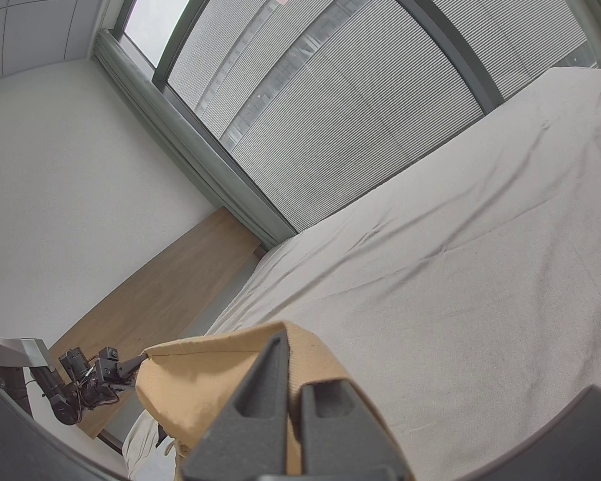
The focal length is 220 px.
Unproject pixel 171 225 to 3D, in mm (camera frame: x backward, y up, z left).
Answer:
(-1237, 86, 818)

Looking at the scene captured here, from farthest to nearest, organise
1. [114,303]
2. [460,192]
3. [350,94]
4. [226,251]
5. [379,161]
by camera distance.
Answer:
1. [226,251]
2. [379,161]
3. [350,94]
4. [114,303]
5. [460,192]

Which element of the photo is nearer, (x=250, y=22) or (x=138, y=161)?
(x=250, y=22)

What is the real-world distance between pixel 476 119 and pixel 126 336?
1985 millimetres

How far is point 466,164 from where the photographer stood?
54.5 cm

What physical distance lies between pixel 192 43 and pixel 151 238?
1349mm

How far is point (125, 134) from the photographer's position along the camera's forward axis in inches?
46.56

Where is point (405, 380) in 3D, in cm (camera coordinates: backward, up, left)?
(-26.2, -19.9, -14.8)

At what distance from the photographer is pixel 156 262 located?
40.66 inches

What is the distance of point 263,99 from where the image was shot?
114.0cm

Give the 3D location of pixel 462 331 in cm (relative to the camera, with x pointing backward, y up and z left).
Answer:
(-25.2, -13.1, -22.8)

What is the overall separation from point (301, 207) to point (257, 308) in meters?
0.804

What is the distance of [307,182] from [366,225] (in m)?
0.694

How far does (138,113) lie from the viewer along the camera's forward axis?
124.0 centimetres

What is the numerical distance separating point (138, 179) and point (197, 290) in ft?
2.724

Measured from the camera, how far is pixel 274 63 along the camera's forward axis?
3.247 ft

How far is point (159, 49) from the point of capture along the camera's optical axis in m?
1.108

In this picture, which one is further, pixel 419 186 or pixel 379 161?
pixel 379 161

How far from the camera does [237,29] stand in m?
0.907

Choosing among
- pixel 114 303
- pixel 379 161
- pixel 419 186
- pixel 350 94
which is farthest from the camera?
pixel 379 161

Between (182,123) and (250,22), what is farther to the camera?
(182,123)

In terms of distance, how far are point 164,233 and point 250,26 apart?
1359 mm

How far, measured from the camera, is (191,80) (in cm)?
119.3
